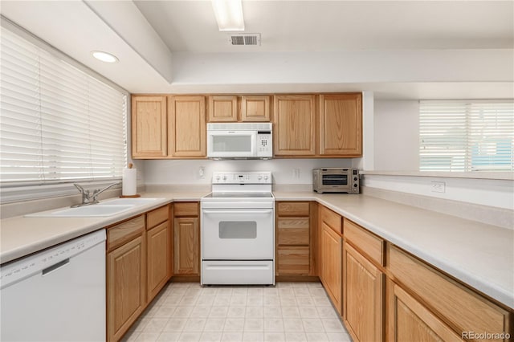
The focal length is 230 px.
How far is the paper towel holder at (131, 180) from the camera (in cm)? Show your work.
Edge pixels: (129, 162), (130, 197)
Actual size ≈ 36.1 cm
Apparent size = √((130 − 129)² + (197 − 162)²) = 35 px
Distance from the camera = focal length × actual size / apparent size = 230 × 36.1 / 35 = 237.2 cm
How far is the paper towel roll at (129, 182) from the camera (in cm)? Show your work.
Edge pixels: (129, 168), (129, 196)
Actual size ≈ 29.1 cm
Apparent size = 196 − 168 = 28 px
Distance from the camera = focal length × actual size / apparent size = 230 × 29.1 / 28 = 239.0 cm
